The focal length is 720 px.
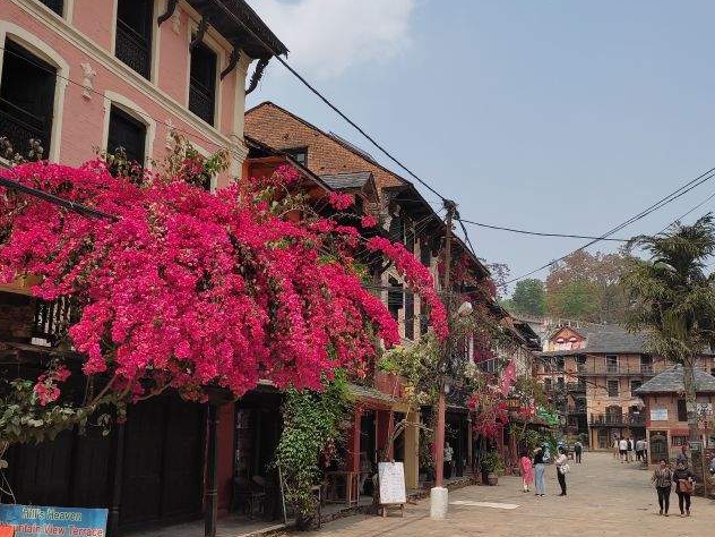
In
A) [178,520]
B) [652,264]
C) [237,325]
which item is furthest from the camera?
[652,264]

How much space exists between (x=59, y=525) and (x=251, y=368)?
2.92m

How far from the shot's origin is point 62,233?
303 inches

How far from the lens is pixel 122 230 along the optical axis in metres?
7.31

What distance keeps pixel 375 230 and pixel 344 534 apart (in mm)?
10716

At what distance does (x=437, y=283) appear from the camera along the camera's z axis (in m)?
31.3

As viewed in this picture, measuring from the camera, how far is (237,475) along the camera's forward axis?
698 inches

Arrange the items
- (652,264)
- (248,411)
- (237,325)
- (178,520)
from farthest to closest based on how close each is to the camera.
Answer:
(652,264) → (248,411) → (178,520) → (237,325)

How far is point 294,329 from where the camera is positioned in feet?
24.7

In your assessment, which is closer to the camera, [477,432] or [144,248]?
[144,248]

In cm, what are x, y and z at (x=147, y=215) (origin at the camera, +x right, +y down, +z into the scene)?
(-218, -54, 762)

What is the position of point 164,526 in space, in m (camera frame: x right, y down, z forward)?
(-4.00, 5.35, 14.85)

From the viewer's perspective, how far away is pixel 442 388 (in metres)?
19.9

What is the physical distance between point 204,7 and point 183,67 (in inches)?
56.6

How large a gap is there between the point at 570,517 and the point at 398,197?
13.1 meters

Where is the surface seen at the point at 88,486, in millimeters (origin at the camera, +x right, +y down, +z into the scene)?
(-4888, 3975, 13122)

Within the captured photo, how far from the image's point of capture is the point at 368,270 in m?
20.8

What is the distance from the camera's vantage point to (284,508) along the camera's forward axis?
15.2 m

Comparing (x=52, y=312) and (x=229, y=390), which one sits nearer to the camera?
(x=52, y=312)

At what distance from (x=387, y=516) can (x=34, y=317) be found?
38.0 ft

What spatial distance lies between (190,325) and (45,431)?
107 inches

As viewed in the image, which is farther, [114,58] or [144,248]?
[114,58]

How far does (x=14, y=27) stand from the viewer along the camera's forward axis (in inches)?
455
